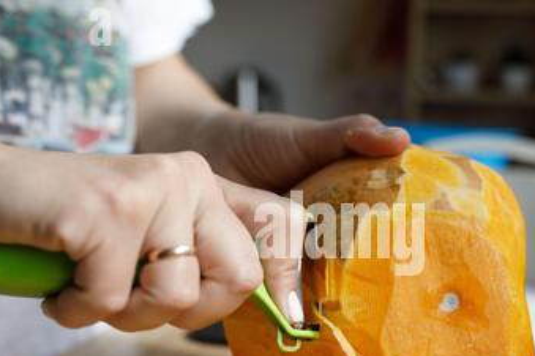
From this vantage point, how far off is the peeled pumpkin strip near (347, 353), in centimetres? 51.9 cm, roughly.
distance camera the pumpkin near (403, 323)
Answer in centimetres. Looks like 52.1 cm.
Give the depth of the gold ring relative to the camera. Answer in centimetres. The camera is 44.8 cm from the gold ring.
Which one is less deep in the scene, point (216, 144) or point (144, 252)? Point (144, 252) is in front.
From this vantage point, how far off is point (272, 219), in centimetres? That's 49.6 cm.
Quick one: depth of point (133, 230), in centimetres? Approximately 44.0 cm.
